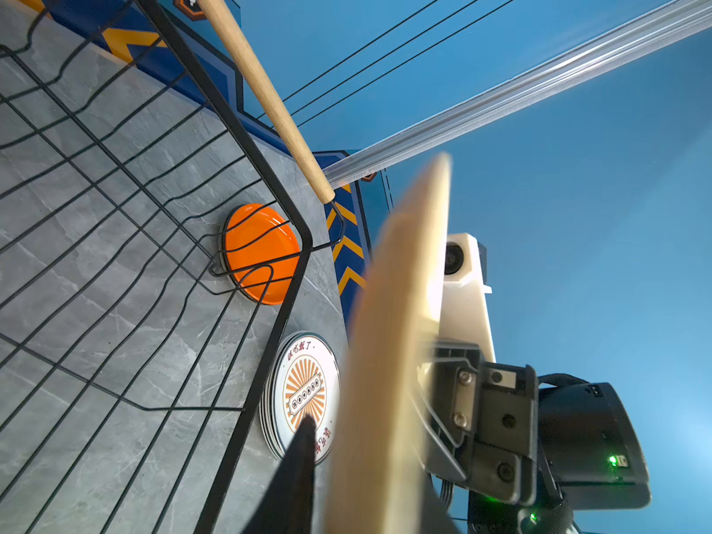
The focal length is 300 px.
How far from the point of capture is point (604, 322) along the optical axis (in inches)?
21.23

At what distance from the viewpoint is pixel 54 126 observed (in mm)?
273

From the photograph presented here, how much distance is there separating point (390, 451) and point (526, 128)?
0.693m

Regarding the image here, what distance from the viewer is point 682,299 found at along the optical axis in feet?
1.626

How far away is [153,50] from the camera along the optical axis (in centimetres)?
37.3

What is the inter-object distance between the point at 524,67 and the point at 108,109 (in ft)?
2.173

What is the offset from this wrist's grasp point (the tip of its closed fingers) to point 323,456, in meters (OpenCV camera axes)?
(-0.049, 0.233, 0.385)

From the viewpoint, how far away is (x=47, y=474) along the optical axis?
0.228 meters

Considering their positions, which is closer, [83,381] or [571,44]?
[83,381]

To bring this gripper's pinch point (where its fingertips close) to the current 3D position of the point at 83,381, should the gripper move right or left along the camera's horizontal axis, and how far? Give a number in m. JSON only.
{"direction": "left", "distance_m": 0.223}

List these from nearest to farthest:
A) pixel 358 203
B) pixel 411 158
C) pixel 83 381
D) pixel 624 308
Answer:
pixel 83 381 → pixel 624 308 → pixel 411 158 → pixel 358 203

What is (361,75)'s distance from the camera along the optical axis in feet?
1.619

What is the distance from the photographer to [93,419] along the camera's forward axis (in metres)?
0.259

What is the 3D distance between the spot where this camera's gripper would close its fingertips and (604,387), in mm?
205

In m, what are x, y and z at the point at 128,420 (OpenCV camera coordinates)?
(-0.216, 0.137, 0.282)

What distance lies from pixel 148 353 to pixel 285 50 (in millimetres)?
405

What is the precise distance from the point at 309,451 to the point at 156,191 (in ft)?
1.245

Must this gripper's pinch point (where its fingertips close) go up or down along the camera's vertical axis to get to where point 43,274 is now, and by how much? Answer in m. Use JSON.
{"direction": "up", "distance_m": 0.043}

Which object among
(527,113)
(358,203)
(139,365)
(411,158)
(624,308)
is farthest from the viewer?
(358,203)

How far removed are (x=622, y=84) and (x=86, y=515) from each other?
90.1 cm

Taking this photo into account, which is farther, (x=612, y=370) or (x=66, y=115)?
(x=612, y=370)

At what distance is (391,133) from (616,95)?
0.409m

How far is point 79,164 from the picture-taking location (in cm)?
28.7

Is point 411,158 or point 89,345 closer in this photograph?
point 89,345

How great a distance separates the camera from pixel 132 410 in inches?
11.27

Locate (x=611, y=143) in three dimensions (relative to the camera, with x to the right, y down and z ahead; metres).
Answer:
(0.457, -0.207, 0.542)

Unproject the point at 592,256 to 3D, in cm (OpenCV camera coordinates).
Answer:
(42.6, -1.9, 54.9)
